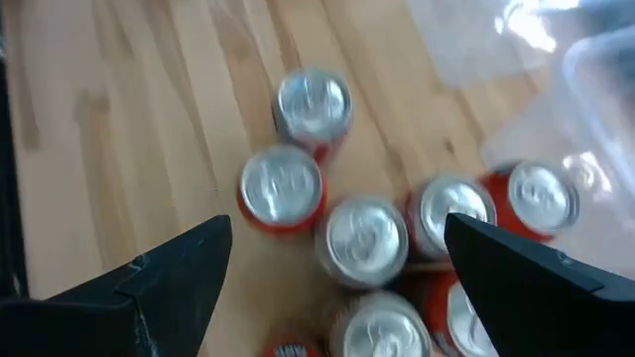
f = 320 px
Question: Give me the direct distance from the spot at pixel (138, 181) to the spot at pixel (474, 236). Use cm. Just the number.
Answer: 32.5

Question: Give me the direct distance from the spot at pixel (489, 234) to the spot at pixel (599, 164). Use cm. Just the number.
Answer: 41.0

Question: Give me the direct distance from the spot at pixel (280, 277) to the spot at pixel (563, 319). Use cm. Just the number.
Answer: 27.2

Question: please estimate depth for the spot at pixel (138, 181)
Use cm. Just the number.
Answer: 32.6

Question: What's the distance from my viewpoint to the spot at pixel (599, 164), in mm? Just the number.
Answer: 381

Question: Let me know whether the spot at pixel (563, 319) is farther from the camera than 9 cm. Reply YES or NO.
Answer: NO.

